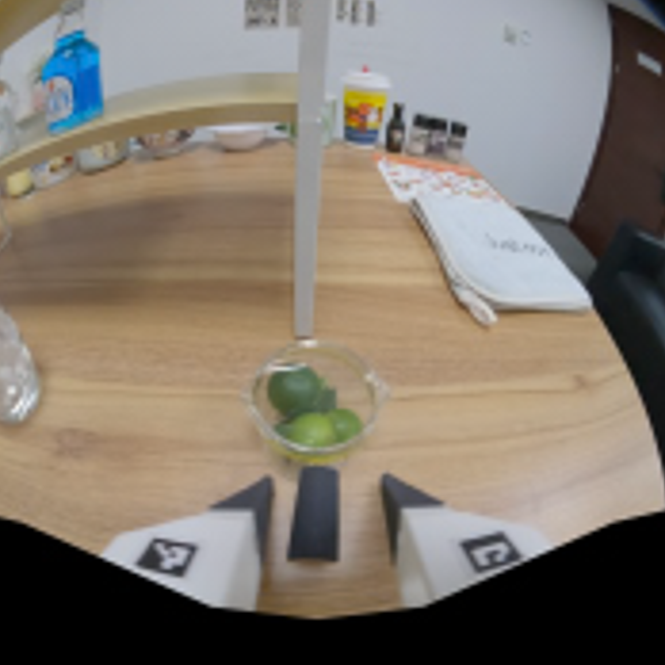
### Could you work out the distance between the white post at (315, 120) and pixel (468, 452), in m?
0.202 metres

### Ranking pixel (471, 468) and pixel (384, 536) by distance from the camera, which comes out farther?
pixel (471, 468)

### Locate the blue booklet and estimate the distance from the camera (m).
can't see any blue booklet

### Would you say pixel (429, 261) sits under 0.2 metres away from the camera?
no

### Point to the table, then give the depth in m.
(521, 376), 0.232 metres

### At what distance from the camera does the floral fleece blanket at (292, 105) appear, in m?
floral fleece blanket not found

